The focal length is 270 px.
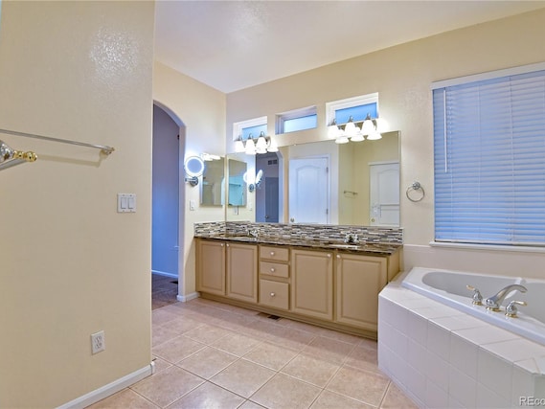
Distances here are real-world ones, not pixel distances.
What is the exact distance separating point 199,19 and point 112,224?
1863 millimetres

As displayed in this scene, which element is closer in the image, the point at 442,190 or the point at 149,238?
the point at 149,238

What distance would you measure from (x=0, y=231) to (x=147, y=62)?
132 centimetres

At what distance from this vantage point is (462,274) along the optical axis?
2.31 m

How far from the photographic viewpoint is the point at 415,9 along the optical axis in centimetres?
219

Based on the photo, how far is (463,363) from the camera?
1.31 metres

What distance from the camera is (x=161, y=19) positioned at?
2343 millimetres

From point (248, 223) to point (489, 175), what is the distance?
266 centimetres

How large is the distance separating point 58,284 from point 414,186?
2.82m

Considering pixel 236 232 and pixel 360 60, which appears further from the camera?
pixel 236 232

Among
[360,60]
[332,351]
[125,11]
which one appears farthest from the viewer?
[360,60]

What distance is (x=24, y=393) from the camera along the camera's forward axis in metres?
1.35

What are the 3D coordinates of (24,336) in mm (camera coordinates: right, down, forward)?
(-1222, 651, 1351)

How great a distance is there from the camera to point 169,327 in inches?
103

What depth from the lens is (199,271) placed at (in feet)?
11.3

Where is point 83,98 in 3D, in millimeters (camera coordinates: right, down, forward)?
(-1093, -617, 1585)

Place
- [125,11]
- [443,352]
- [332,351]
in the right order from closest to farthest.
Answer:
[443,352], [125,11], [332,351]

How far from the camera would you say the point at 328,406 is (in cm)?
156

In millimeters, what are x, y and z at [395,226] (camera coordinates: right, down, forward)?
(1223, 219, 2696)

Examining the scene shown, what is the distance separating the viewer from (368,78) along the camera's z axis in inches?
113

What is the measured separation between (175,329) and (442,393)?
2142 mm

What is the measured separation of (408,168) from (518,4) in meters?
1.46
